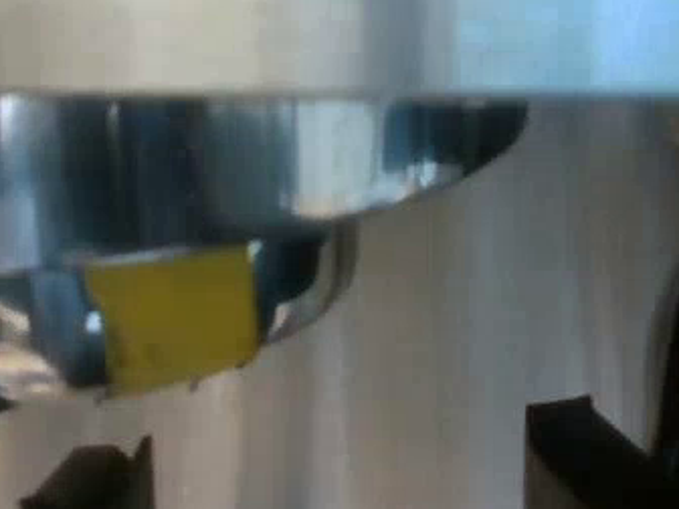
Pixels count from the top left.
Estimate the distance from the camera to pixel x=457, y=73. Answer in cm. Tell me briefly.
=> The camera is 6.4 cm from pixel x=457, y=73.
Estimate the camera's range to pixel x=269, y=469. Answer in cm. Tell me briefly.
=> Around 19.6 cm.
Compute the norm of the vector from pixel x=77, y=49 to pixel x=457, y=73. Answer in cm. Tell me briefly.
=> That's roughly 2.0 cm.
Please give distance of pixel x=338, y=441 from pixel x=269, y=469. Answer in cm. Tell me briefly.
=> 1.2 cm or so.
Depth of pixel x=77, y=49 from the viewer? Answer in cm. Tell me briefly.
=> Looks like 6.6 cm.
camera to pixel x=411, y=475 distance pls
Answer in cm. Tell me briefly.
=> Its depth is about 19.2 cm.
Give me the range from the camera to pixel x=338, y=441. Answer in cm. Tell me briefly.
=> It's roughly 19.3 cm from the lens.
From this vantage point, how far off is pixel x=437, y=388? Answer in cm. Tell me briefly.
=> 18.8 cm or so.
